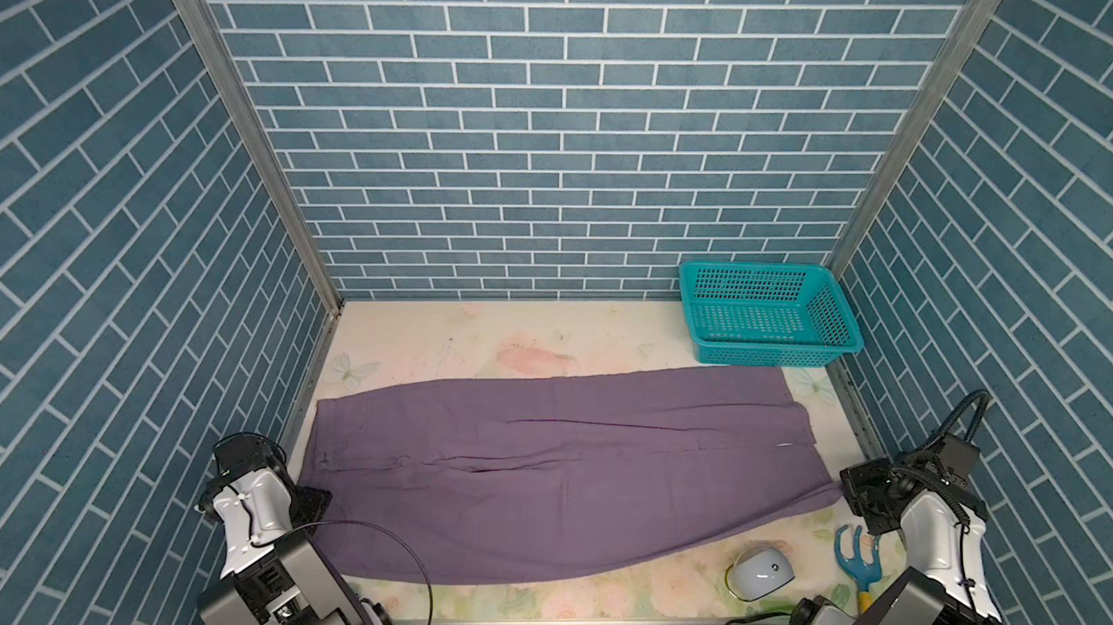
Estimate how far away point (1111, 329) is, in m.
0.604
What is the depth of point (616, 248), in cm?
114.7
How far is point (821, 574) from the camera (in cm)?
84.1
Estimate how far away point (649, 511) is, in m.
0.913
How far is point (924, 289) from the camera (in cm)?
91.7
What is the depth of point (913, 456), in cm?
65.5
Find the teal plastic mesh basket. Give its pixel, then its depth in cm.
(734, 313), 121.7 cm
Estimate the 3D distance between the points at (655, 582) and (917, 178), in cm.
86.8
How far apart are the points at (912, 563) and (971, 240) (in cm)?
58.3
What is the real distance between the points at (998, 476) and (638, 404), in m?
0.582
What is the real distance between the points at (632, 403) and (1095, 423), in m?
0.665
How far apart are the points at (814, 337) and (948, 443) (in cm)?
53.3
